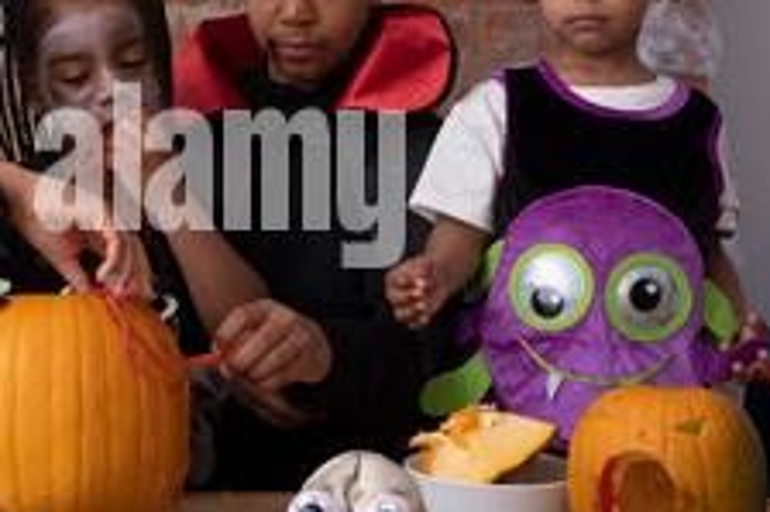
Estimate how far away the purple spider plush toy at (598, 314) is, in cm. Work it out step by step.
Edges: (430, 382), (728, 380)
Physical size ~ 29.6 cm
Size in pixels = sqrt((728 - 430)**2 + (382 - 380)**2) = 298 px
Focal length ~ 1630 px
Depth = focal length * physical size / size in pixels = 1630 * 29.6 / 298 = 161.9 cm
